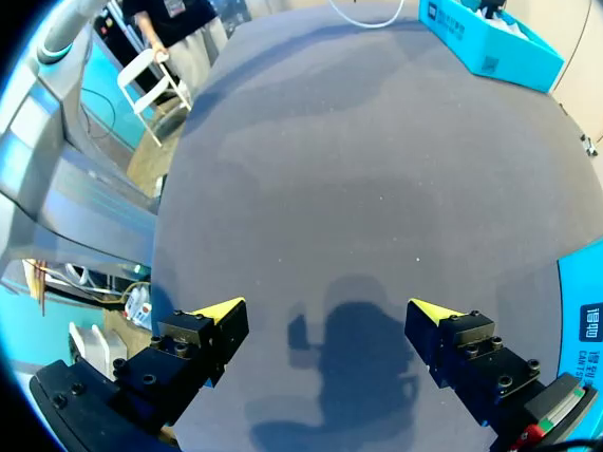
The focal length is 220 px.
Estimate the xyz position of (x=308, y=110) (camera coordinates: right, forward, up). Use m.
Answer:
(0.008, 0.330, 0.189)

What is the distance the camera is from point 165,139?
1.705 m

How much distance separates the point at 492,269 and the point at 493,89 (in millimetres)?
390

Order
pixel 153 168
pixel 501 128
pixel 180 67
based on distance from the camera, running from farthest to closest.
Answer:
pixel 153 168 → pixel 180 67 → pixel 501 128

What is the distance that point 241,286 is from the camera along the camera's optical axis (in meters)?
0.265

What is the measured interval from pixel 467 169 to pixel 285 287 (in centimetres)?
28.8

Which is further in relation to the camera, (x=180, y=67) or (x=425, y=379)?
(x=180, y=67)

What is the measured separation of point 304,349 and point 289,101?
37.8 centimetres

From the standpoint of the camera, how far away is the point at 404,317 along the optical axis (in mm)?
208

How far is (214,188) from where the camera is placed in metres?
0.324

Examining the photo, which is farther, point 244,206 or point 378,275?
point 244,206

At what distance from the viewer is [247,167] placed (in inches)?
12.60

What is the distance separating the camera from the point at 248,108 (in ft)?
1.211

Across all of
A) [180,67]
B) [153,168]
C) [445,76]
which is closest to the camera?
[445,76]

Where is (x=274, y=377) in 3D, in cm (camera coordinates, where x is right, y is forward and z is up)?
(-3.8, 22.1, -18.1)

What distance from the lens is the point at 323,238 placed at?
0.258m

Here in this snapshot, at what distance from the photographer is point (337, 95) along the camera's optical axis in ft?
1.076

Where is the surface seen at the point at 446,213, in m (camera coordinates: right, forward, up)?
(0.175, 0.229, 0.014)

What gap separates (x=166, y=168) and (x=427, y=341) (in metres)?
1.949

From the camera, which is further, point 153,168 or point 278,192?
point 153,168

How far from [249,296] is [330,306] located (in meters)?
0.098

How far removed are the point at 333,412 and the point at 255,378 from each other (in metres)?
0.103

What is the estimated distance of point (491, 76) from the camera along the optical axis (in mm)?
266
